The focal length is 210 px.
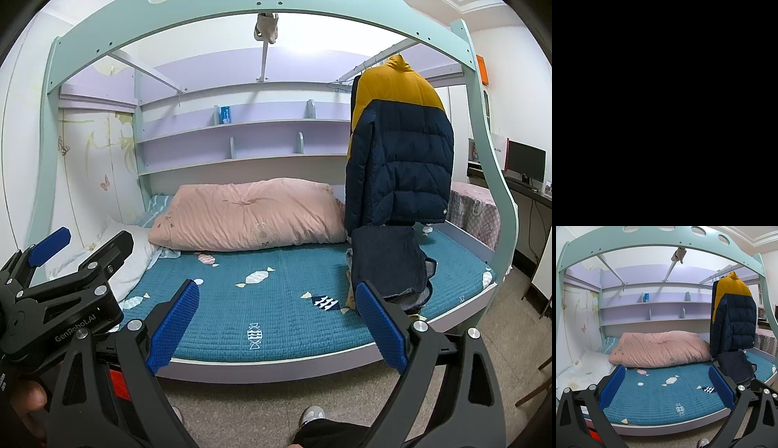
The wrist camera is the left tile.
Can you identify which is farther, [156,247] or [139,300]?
[156,247]

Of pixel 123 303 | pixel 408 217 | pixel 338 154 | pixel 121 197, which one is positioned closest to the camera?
pixel 123 303

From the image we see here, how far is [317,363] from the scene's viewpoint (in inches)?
19.67

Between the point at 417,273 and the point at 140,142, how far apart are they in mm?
1749

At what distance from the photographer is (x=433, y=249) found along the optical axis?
2.717 ft

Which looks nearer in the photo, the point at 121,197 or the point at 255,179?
the point at 121,197

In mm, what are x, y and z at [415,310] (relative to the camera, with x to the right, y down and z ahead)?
(418, 260, 494)

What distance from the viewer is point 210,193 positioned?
1.114 meters

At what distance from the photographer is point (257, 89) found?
1285 millimetres

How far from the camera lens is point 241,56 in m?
1.135

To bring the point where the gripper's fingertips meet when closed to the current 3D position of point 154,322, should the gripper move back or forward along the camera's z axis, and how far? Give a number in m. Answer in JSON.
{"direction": "back", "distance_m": 0.044}

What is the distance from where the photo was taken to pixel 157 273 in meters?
0.830

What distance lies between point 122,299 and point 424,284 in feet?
3.471

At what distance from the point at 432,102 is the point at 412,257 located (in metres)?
0.724

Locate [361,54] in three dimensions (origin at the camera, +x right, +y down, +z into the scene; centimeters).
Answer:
(68.3, -135.6, 119.0)

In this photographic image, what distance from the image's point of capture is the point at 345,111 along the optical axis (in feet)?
4.551

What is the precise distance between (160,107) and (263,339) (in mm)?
1605

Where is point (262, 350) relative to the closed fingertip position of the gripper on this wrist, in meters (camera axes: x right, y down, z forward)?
(-0.039, 0.312, 0.380)

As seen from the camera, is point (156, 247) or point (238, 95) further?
point (238, 95)

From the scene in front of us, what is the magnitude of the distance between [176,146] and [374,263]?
4.700 feet

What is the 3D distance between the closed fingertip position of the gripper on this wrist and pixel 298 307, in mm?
583

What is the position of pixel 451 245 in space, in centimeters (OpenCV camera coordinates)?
(93.4, 11.7, 83.5)

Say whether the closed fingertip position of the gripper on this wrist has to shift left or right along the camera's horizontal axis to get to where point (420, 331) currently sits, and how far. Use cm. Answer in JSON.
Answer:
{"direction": "right", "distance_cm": 6.7}

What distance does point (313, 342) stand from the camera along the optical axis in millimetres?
521

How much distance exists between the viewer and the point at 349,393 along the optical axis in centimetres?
66.9

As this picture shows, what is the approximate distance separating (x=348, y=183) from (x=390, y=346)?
0.811 meters

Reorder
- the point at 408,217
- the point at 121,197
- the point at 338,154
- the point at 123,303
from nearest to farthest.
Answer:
the point at 123,303, the point at 408,217, the point at 121,197, the point at 338,154
